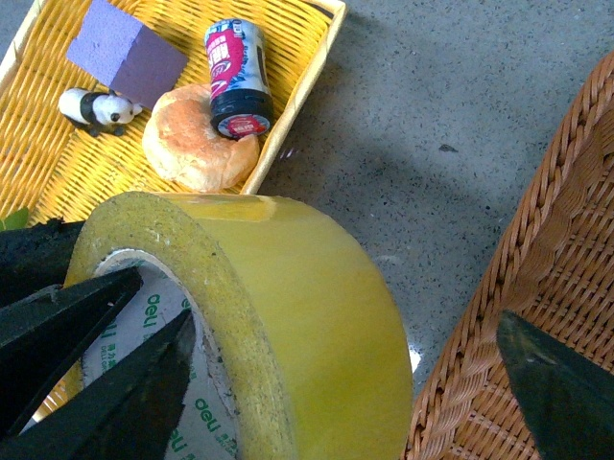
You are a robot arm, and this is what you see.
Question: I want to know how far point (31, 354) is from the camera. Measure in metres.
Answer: Estimated at 0.11 metres.

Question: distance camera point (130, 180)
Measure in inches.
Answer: Point (130, 180) sits about 14 inches away.

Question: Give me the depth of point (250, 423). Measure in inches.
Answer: Roughly 3 inches from the viewpoint.

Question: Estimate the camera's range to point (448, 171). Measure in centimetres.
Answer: About 28 centimetres.

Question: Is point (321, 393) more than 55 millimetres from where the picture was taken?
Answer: Yes

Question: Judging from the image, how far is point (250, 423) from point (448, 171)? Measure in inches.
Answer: About 9 inches, straight-line.

